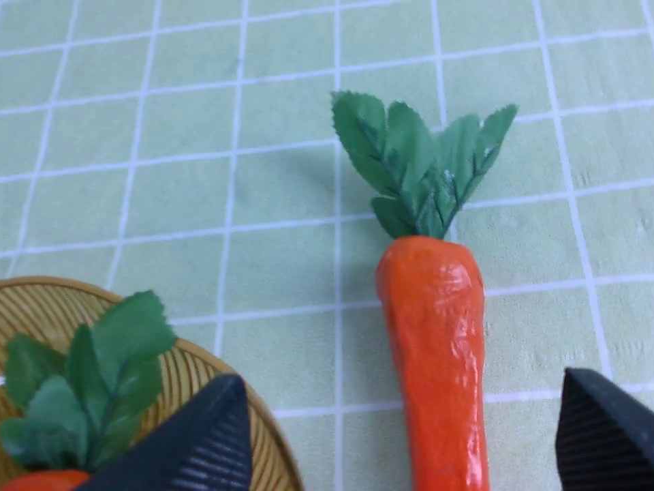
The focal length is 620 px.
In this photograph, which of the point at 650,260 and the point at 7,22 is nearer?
the point at 650,260

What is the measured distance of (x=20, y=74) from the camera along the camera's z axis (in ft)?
1.112

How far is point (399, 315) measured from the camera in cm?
20.8

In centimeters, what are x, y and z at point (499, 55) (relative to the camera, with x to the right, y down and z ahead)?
(8.0, -8.8, 28.2)

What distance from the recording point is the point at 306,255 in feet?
0.844

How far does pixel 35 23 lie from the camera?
0.355 m

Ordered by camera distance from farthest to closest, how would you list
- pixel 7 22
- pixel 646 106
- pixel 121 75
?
pixel 7 22, pixel 121 75, pixel 646 106

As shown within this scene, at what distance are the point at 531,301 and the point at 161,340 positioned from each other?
133mm

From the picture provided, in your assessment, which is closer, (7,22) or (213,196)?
(213,196)

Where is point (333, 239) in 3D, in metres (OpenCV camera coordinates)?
(0.003, -0.003, 0.259)

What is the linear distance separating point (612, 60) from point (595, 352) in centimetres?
13.6

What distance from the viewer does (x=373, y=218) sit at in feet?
0.846

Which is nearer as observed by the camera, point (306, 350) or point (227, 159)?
point (306, 350)

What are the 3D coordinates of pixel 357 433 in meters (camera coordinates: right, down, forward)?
(0.011, 0.067, 0.221)

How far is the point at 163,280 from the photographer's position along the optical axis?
0.265 m

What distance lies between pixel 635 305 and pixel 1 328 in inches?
8.77

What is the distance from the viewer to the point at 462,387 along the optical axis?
7.72 inches

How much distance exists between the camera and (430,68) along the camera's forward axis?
0.287m

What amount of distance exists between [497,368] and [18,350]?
0.163 meters

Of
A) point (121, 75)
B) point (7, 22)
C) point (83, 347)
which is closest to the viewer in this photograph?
point (83, 347)

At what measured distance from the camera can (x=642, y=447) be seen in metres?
0.081
